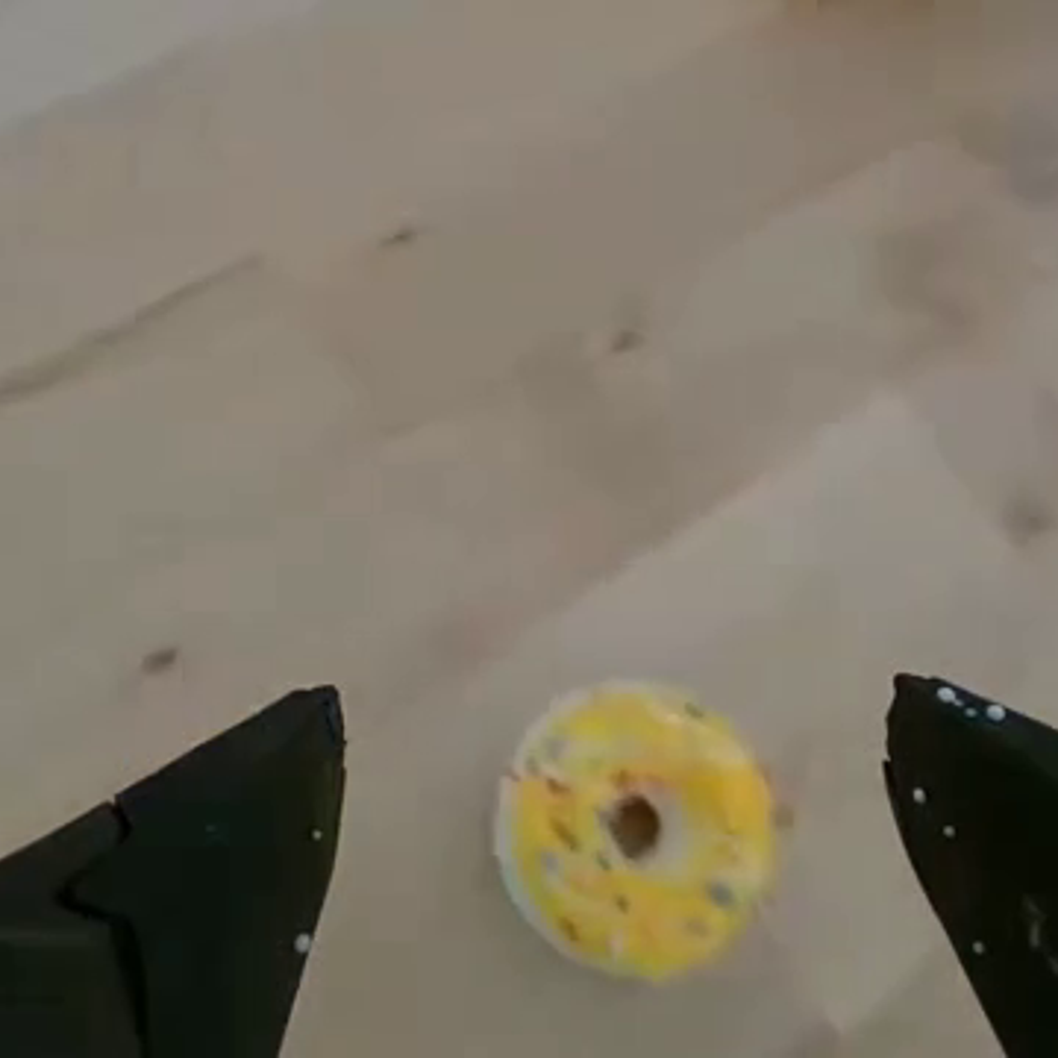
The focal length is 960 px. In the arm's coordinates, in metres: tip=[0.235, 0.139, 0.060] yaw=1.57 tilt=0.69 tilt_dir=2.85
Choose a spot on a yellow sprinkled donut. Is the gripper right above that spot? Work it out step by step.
Yellow sprinkled donut: pixel (633, 792)
Spot straight below the gripper: (486, 756)
Error right in the image ≈ 0.024 m
Error up in the image ≈ -0.006 m
Image right, in the arm's axes = (cos(yaw), sin(yaw)) = (cos(1.57), sin(1.57)) = (0.001, 1.000)
Image up, in the arm's axes = (-sin(yaw), cos(yaw)) = (-1.000, 0.001)
Move = error right · image right + error up · image up = 0.024 · (0.001, 1.000) + (-0.006) · (-1.000, 0.001) = (0.006, 0.024) m
New position = tip + move = (0.235, 0.139) + (0.006, 0.024) = (0.241, 0.163) m
Distance to move = √(0.006² + 0.024²) = 0.025 m
Lined up (within 0.02 m)? 0.025 ≥ 0.02, so no
